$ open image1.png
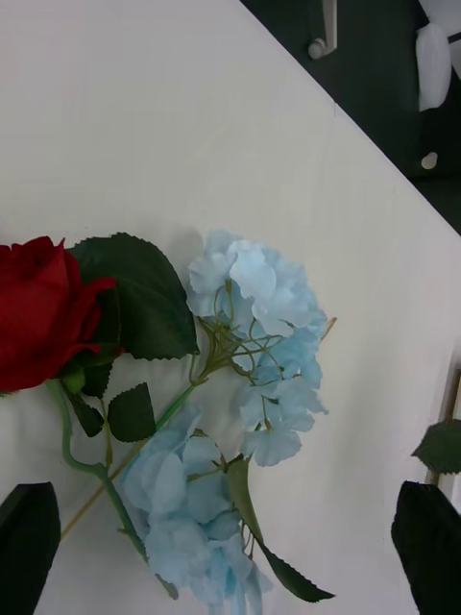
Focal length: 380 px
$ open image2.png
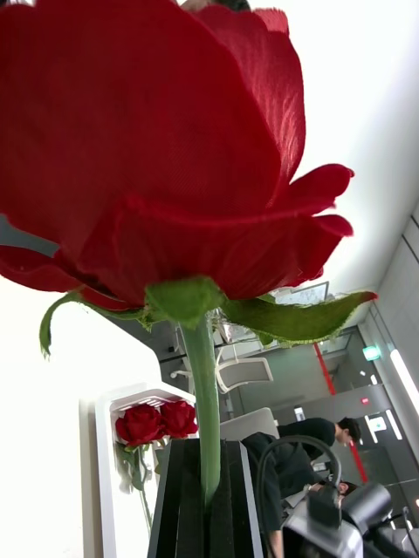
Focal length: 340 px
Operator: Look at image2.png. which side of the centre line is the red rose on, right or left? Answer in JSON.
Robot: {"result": "left"}
